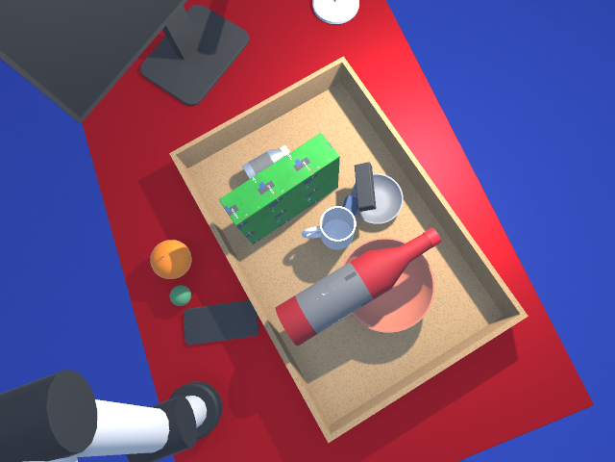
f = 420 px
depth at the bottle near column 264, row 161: 83.4 cm.
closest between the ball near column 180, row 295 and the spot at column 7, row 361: The ball near column 180, row 295.
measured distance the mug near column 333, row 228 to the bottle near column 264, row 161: 19.3 cm.
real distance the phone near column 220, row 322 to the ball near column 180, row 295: 9.2 cm.
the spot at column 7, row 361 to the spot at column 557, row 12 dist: 286.8 cm.
